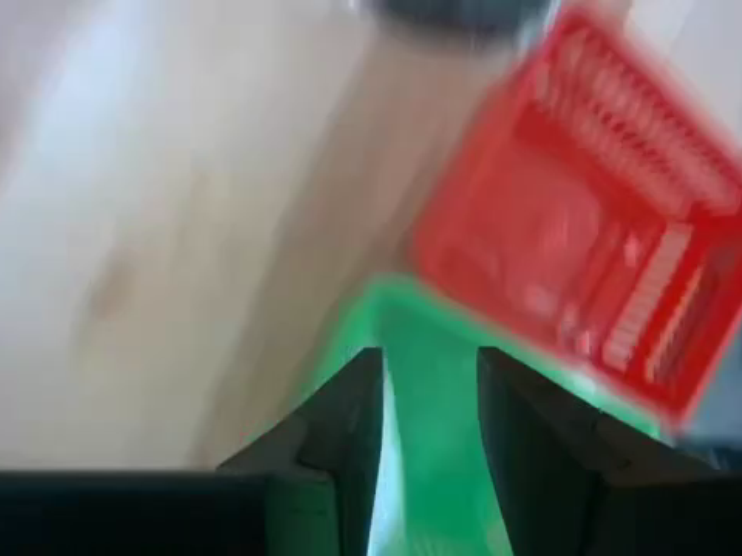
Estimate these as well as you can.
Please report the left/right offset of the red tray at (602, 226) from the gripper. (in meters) right: 0.10
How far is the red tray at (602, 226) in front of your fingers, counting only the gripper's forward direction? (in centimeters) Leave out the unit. 16
